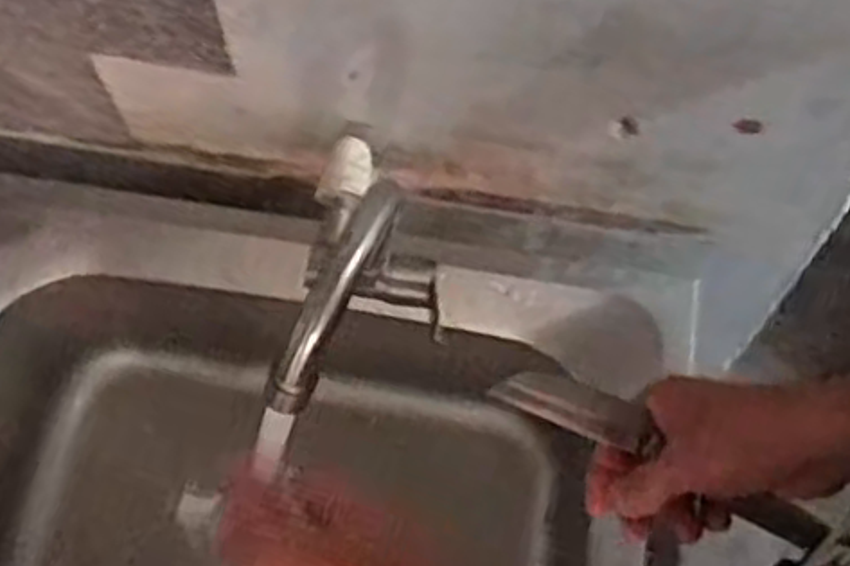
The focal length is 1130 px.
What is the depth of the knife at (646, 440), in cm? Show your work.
Opposite edges: (510, 375), (828, 529)
Real span parallel to the image plane ~ 18.7 cm
Span in pixels = sqrt((828 - 510)**2 + (529 - 375)**2) = 353 px
Distance from the camera = focal length * real span / span in pixels = 1130 * 18.7 / 353 = 59.9 cm
